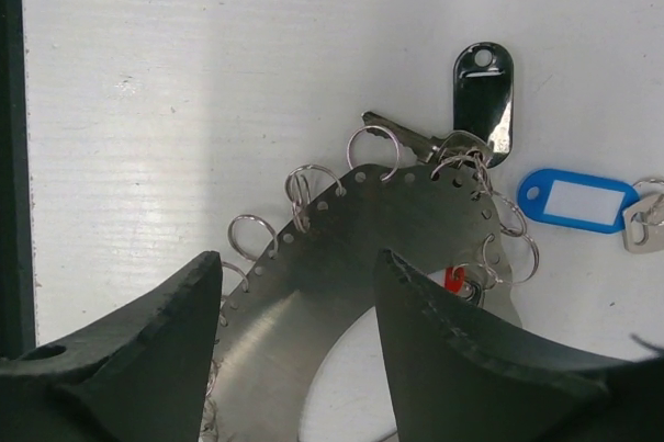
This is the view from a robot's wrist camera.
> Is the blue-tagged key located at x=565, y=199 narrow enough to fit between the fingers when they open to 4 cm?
Yes.
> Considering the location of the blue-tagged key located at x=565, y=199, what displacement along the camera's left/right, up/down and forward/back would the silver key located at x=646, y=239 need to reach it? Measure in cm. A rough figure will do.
4 cm to the left; 2 cm up; 0 cm back.
